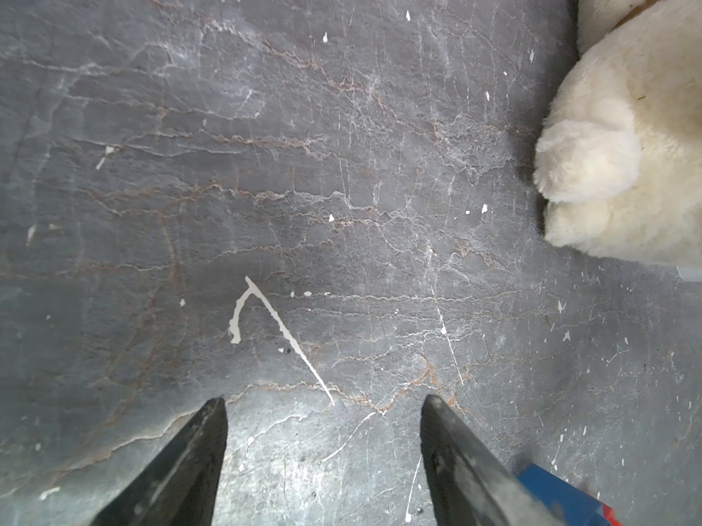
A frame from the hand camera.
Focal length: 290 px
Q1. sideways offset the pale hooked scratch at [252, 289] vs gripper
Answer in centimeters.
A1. To line the gripper up with the pale hooked scratch at [252, 289], it needs to move 3.0 cm left.

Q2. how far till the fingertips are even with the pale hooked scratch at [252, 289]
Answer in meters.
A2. The axial distance from the jaws to the pale hooked scratch at [252, 289] is 0.041 m.

